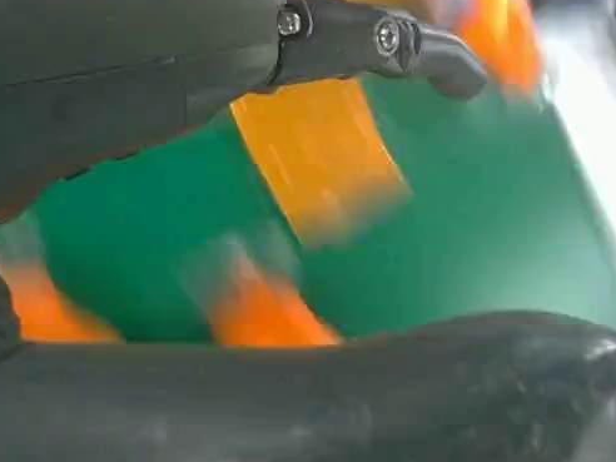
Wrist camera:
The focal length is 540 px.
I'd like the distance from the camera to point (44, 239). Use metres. Roughly 0.26 metres from the viewpoint.
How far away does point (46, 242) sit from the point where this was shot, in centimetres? Close to 26 centimetres.
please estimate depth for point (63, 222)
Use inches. That's 11 inches.
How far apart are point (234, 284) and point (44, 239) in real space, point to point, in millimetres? Roughly 103 millimetres in a straight line.
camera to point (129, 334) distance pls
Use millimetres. 277 millimetres from the camera.
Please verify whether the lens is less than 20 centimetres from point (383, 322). No
